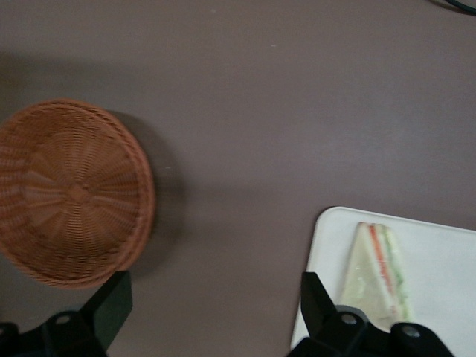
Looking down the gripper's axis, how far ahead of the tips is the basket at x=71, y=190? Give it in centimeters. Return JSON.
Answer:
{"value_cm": 31.9}
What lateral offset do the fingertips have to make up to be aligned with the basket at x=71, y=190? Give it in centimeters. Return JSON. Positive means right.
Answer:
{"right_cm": -26.7}
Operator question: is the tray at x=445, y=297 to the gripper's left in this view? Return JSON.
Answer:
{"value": false}
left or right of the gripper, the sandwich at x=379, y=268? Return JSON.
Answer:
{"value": "right"}
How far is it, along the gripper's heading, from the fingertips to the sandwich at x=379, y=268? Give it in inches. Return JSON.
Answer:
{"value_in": 10.1}
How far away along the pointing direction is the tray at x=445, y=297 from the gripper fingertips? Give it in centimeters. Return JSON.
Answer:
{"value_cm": 24.3}
